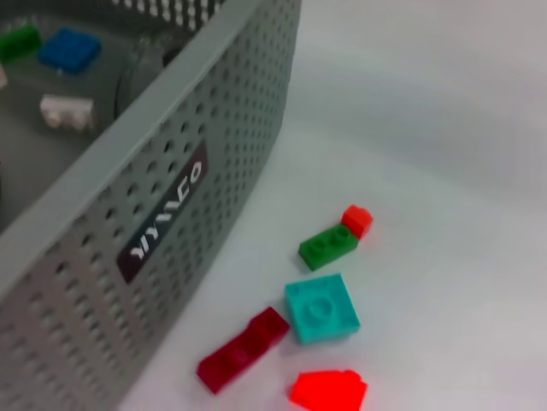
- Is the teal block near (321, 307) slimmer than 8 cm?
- yes
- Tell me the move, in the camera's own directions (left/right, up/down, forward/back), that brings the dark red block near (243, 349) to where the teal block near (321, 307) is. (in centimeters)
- right: 4.0 cm, up: 1.8 cm and forward: 1.4 cm
